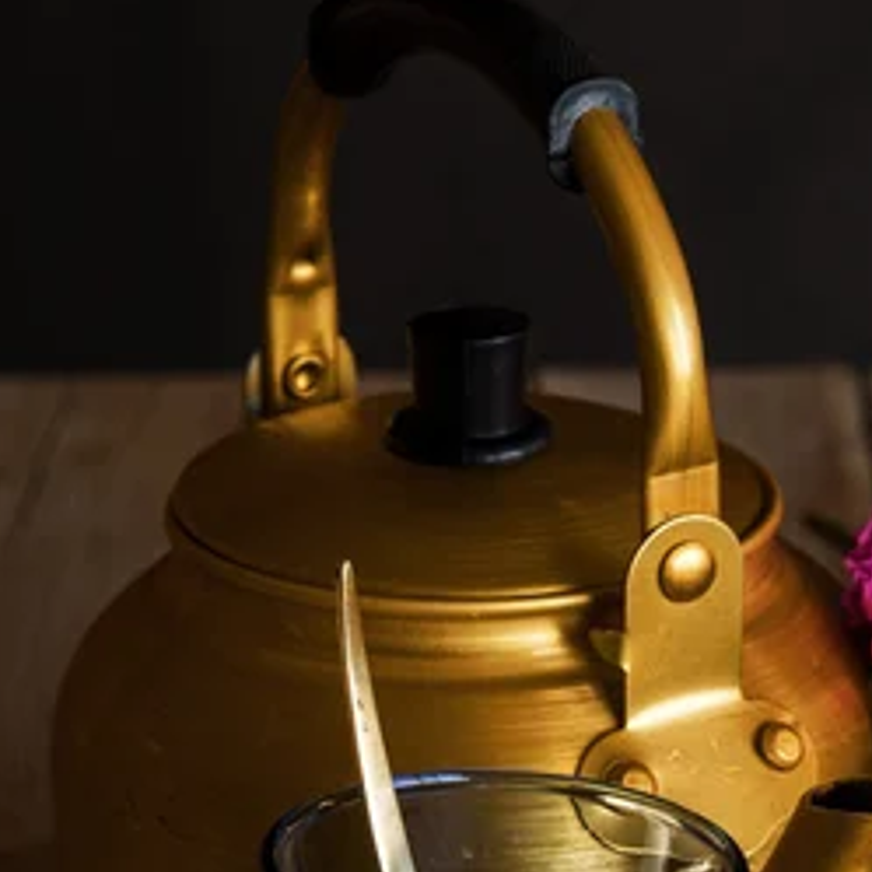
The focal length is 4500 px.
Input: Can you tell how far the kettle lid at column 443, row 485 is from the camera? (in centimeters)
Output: 80.1cm
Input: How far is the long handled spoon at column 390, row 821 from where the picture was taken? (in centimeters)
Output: 70.6cm
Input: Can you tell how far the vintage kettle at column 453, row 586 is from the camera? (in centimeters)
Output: 77.5cm
